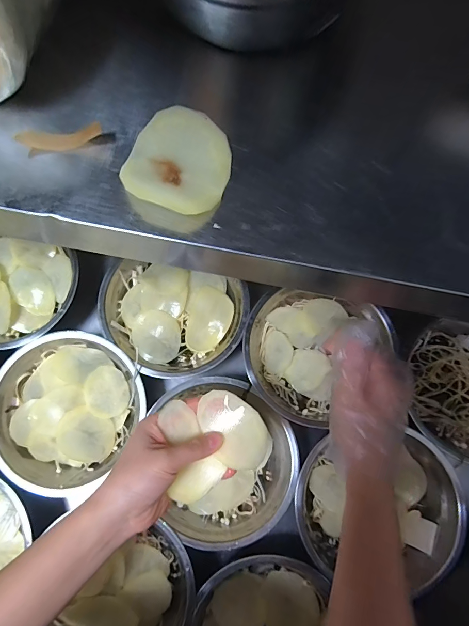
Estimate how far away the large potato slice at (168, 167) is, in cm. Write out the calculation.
Edges: (134, 141), (229, 179)
Physical size ≈ 6.3 cm
Size in the image = √((229 − 134)² + (179 − 141)²) = 102 px
Focal length ≈ 340 px
Distance = focal length × physical size / size in the image = 340 × 6.3 / 102 = 21.0 cm
